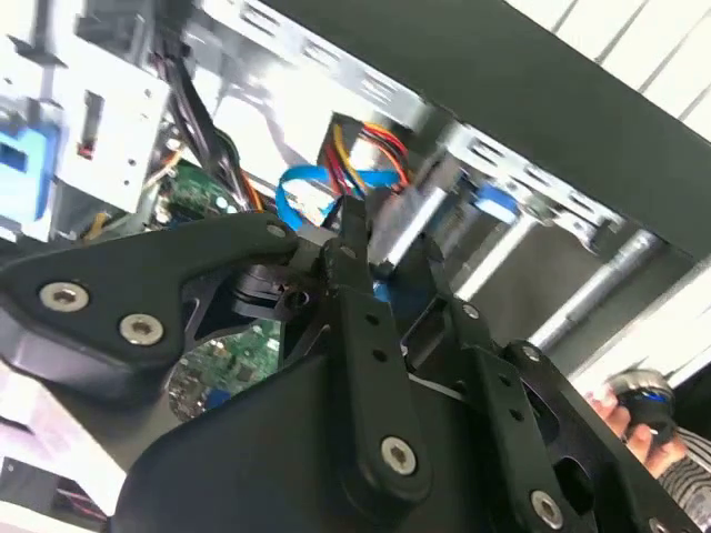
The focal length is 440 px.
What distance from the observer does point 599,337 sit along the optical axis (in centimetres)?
20.1

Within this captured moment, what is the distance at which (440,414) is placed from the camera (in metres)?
0.09

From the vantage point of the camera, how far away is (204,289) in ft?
0.31

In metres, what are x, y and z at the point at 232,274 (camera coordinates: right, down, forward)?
(-0.028, 0.003, 0.102)

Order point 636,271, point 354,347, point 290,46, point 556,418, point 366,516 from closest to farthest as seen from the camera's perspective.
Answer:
1. point 366,516
2. point 354,347
3. point 556,418
4. point 290,46
5. point 636,271

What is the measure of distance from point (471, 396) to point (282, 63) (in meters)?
0.28

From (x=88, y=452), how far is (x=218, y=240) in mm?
49

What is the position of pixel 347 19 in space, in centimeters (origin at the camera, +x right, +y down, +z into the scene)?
(-0.2, -7.7, 13.9)

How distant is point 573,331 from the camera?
7.97 inches

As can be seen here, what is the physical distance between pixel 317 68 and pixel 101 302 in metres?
0.11

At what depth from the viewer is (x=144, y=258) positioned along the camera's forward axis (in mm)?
84

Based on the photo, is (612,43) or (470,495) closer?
(470,495)

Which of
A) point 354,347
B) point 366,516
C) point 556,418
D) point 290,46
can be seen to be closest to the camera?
point 366,516

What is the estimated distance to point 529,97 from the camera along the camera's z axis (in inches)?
5.80

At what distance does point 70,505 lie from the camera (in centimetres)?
33.4

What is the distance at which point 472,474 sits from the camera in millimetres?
78

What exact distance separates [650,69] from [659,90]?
0.059ft

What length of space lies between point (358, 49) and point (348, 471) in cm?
12.8

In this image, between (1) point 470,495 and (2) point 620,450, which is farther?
(2) point 620,450

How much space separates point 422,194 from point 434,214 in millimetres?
12

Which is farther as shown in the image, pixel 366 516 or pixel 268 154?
pixel 268 154

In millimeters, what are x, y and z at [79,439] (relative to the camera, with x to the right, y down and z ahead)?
(-41, 26, 64)

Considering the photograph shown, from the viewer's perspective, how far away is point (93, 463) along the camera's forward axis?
0.06 metres
